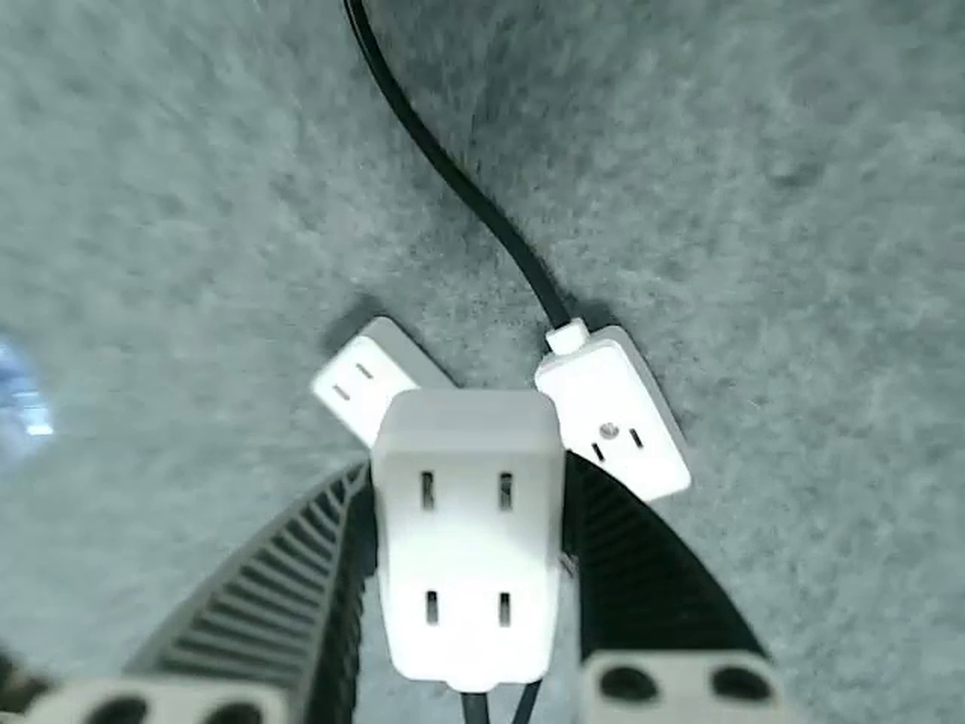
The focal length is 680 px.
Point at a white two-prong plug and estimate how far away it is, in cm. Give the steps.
Position in the image: (618, 423)
Endpoints: (565, 328), (655, 499)
Size in pixels = √((655 - 565)² + (499 - 328)²) = 193 px
Real size ≈ 6.0 cm
Depth = focal length × real size / size in pixels = 680 × 6.0 / 193 = 21.1 cm
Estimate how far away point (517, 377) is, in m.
0.215
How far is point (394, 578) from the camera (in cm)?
11.9
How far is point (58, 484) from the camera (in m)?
0.291
